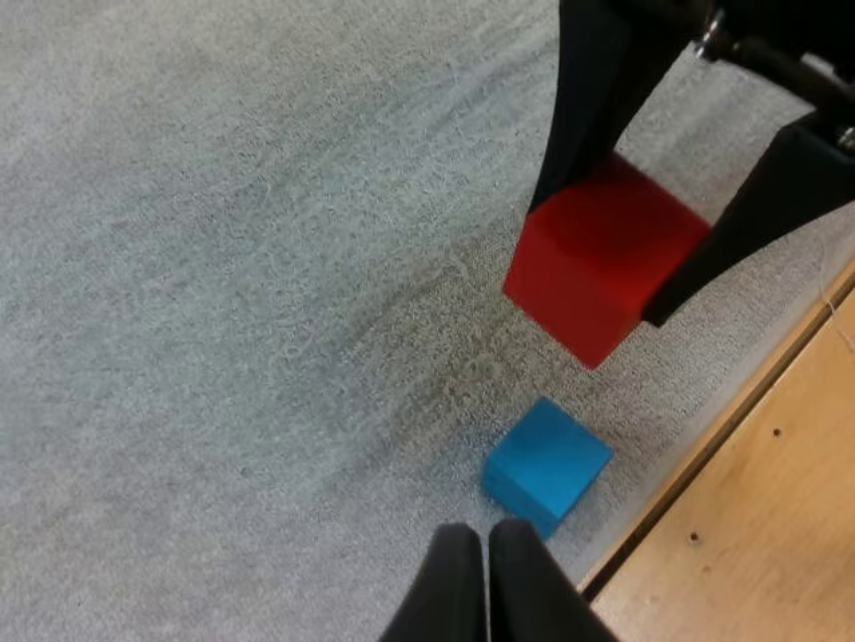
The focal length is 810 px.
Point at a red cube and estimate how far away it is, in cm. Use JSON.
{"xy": [609, 257], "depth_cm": 22.4}
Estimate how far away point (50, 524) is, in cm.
36.4
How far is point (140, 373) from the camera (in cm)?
39.7
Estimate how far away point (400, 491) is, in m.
0.38
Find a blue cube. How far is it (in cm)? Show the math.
Pixel: (547, 463)
Edge pixels: (503, 436), (580, 496)
Size in pixels = sqrt((580 - 503)^2 + (496 - 436)^2) = 98 px
True size ≈ 4.0 cm
Distance = focal length * true size / size in pixels = 810 * 4.0 / 98 = 33.1 cm
